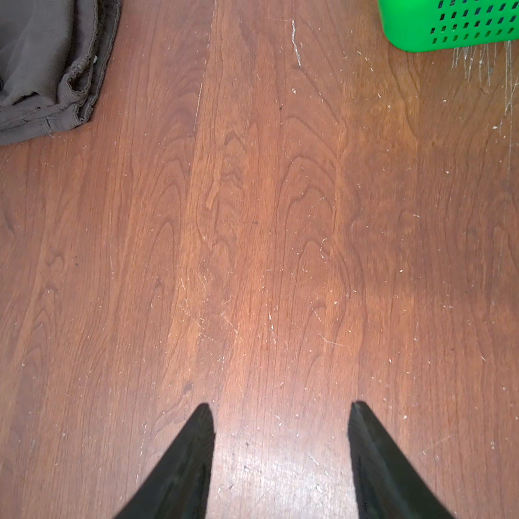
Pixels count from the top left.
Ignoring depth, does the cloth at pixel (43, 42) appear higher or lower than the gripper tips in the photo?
higher
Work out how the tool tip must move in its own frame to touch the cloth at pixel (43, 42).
left: 0.273 m, then up: 0.143 m, then forward: 0.320 m
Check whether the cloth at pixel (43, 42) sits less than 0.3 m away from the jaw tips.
no
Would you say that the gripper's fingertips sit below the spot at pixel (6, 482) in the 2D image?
no
